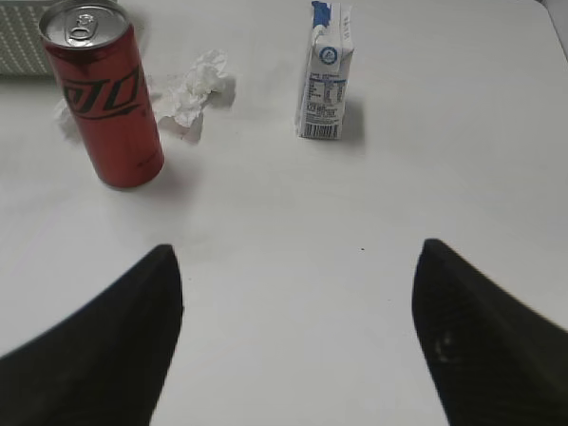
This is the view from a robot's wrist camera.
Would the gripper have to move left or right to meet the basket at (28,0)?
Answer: left
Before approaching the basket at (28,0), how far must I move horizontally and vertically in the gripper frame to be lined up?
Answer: left by 21.2 cm, up by 5.1 cm
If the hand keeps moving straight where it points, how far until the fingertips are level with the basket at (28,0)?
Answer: 30.8 cm
